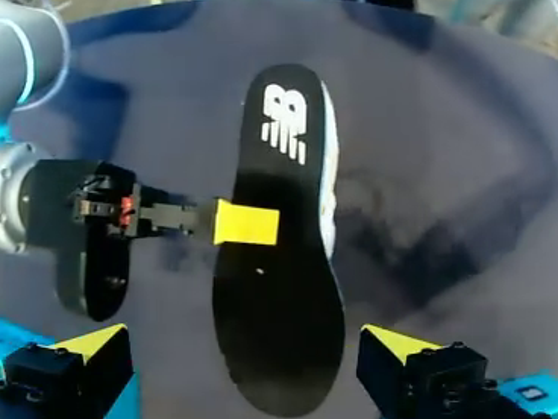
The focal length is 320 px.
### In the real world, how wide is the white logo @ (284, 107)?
Roughly 1.1in.

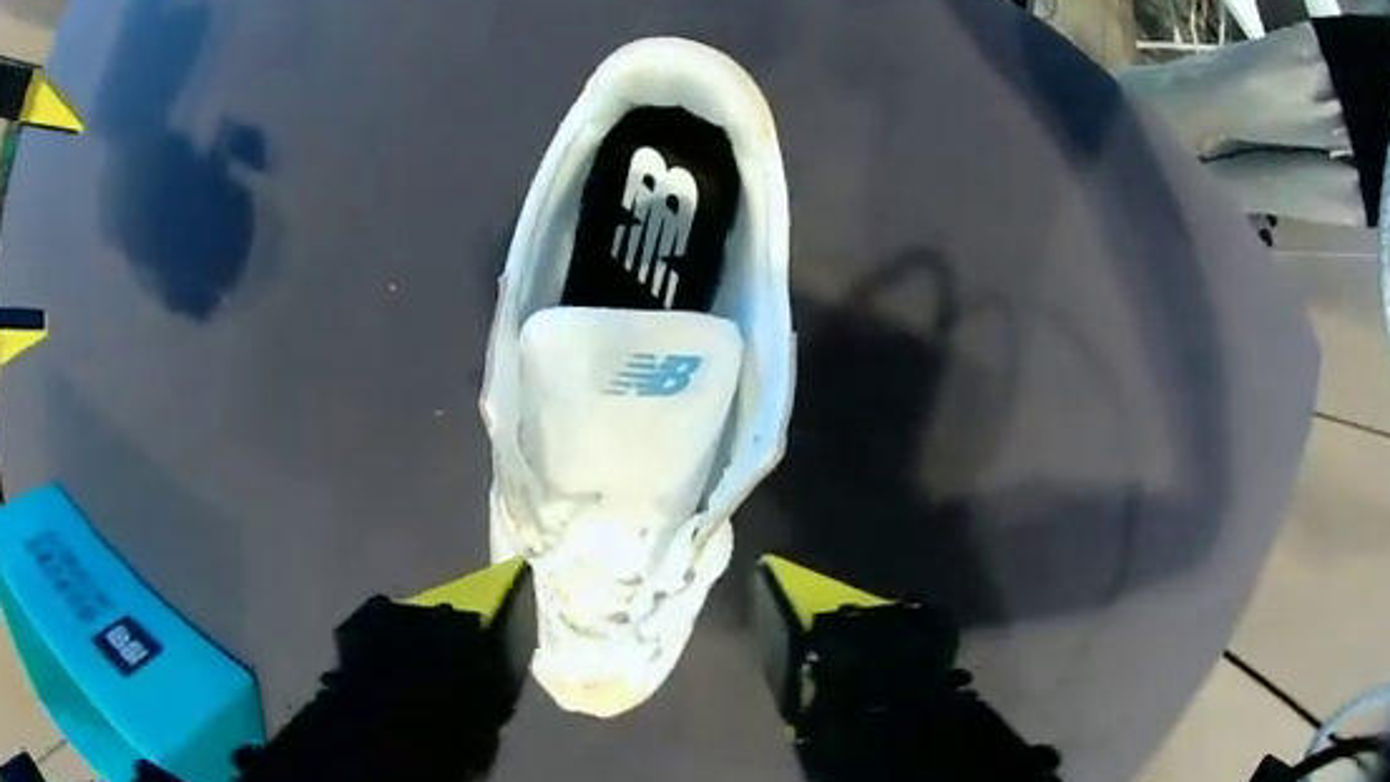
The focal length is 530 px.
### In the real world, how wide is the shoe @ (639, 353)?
Roughly 3.6in.

